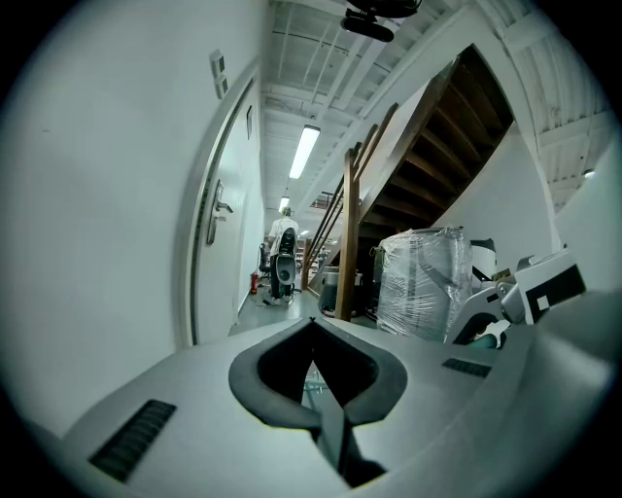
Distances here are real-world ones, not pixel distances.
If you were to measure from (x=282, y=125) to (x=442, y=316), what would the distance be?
3464mm

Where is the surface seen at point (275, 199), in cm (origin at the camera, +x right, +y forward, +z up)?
(-109.7, 421.0, 142.0)

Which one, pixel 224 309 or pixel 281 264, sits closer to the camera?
pixel 224 309

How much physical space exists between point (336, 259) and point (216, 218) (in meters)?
2.383

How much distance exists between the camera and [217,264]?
1117 mm

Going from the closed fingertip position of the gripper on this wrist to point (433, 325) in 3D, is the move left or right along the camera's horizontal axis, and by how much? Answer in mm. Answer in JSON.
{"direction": "right", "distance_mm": 1039}

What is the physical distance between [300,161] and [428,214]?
2.702 metres

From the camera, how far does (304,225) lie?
13.410ft

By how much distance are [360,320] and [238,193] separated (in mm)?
2651

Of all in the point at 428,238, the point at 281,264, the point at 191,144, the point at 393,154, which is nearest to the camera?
the point at 191,144

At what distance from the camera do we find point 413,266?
1219 millimetres

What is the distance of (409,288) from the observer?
1.210m

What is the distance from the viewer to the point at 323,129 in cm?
223.3

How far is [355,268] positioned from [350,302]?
549mm

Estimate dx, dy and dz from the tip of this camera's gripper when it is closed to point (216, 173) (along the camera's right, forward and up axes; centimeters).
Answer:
(-63.9, 69.6, 53.8)

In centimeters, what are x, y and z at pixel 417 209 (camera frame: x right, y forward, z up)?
(188.4, 226.2, 67.5)

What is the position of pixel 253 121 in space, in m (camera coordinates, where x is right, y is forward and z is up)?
(-0.704, 1.363, 1.508)

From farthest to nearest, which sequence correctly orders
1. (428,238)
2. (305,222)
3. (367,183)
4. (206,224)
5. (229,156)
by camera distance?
(305,222)
(367,183)
(428,238)
(229,156)
(206,224)

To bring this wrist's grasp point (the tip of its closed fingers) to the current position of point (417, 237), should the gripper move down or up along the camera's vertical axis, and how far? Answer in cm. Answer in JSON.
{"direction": "up", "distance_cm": 14.3}

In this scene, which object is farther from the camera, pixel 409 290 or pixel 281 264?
pixel 281 264

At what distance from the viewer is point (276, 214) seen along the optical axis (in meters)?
4.089

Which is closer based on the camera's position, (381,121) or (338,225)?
(381,121)

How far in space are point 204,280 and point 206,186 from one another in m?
0.624

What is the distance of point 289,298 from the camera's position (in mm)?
3076

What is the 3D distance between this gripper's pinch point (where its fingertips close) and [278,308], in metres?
2.786

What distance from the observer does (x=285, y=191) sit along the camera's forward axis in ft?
13.587

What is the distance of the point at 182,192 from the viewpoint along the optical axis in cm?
54.0
